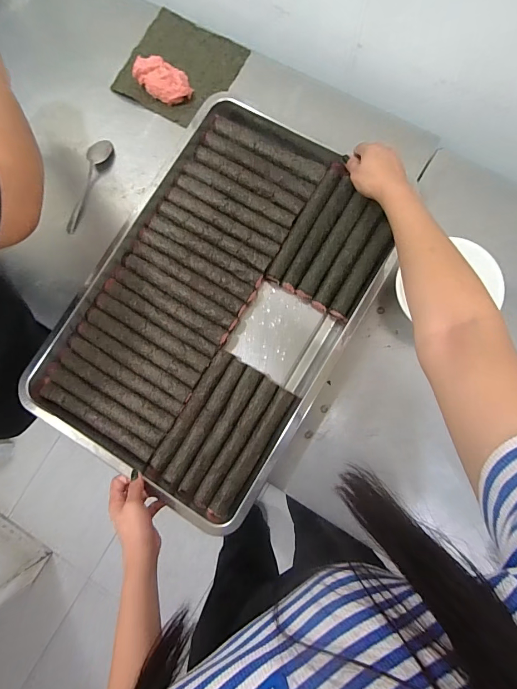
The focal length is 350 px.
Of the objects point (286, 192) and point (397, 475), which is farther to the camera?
point (286, 192)

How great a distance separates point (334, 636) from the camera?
8.08 inches

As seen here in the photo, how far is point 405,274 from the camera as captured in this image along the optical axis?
0.388m

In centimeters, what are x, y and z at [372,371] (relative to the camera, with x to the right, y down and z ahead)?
(17.7, 4.3, 54.3)

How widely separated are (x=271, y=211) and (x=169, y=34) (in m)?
0.378

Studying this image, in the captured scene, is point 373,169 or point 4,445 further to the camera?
point 4,445

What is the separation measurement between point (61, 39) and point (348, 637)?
3.254 ft

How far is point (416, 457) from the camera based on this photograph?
0.513 meters

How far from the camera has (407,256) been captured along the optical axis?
38.9cm

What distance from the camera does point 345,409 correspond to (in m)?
0.534

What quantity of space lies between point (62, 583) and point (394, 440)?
4.628 feet

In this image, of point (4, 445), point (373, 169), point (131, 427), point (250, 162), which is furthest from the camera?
point (4, 445)

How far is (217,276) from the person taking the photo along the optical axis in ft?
1.804

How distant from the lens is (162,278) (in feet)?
1.818

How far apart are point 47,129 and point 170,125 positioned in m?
0.221

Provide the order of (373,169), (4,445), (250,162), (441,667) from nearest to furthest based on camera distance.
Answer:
(441,667) < (373,169) < (250,162) < (4,445)

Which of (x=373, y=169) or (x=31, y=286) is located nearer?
(x=373, y=169)

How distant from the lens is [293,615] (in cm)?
22.9

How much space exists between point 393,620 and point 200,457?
13.91 inches

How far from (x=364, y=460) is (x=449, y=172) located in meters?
0.478

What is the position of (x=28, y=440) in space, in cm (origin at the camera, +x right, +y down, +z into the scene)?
(-91.9, 38.2, 137.7)

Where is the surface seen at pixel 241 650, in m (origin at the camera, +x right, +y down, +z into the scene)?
(-0.011, 0.202, 0.226)

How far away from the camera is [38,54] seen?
0.667 meters
